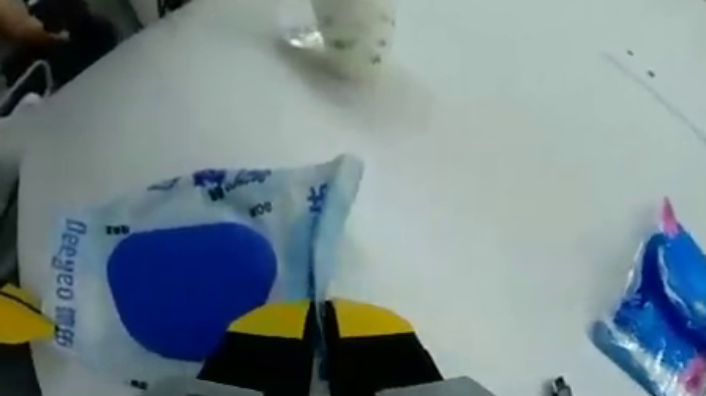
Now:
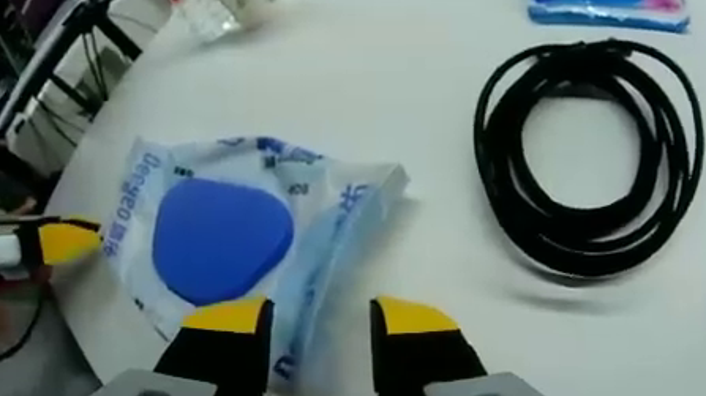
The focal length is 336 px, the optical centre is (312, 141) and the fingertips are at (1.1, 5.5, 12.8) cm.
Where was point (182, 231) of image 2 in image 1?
[143, 289]
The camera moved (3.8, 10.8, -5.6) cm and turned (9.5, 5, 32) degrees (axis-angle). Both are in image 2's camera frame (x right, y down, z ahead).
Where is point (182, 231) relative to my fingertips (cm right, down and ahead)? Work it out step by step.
Same point in image 1: (143, 289)
Lens distortion: too large to triangulate
Depth ≈ 18.6 cm
Right of the camera ≈ -7.8 cm
Down from the camera ≈ 5.4 cm
From the fingertips = (right, down, depth) − fingertips = (-7.8, 5.4, 18.6) − (1.1, 5.5, 12.8) = (-8.9, -0.1, 5.8) cm
Would closing now pinch that exact spot? no
